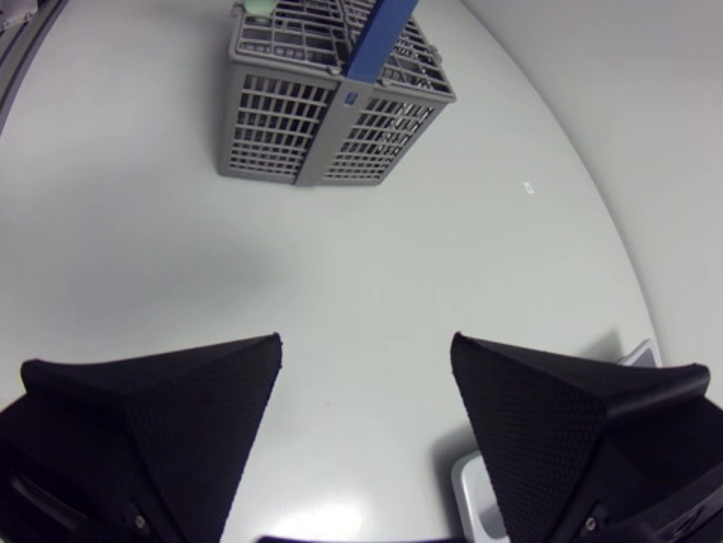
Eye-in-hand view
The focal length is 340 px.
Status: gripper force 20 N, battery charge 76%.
(1) Compute the depth of pixel column 338, row 243 in camera coordinates. Report lengths in mm.
Solution: It's 267 mm away.
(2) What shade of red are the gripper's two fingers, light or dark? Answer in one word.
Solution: Black
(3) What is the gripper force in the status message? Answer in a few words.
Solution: 20 N
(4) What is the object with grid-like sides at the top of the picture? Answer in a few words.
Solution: A gray plastic basket
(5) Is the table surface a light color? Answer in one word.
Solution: Yes
